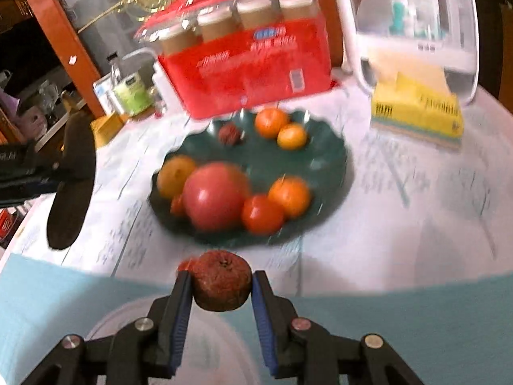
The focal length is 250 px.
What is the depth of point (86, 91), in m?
0.64
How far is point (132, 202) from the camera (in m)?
0.35
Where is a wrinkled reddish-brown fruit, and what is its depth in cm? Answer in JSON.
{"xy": [221, 274], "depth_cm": 11.1}
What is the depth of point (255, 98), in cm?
39.5
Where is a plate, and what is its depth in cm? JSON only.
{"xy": [321, 162], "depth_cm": 25.4}
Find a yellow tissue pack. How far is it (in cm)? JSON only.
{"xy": [406, 106], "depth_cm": 21.6}
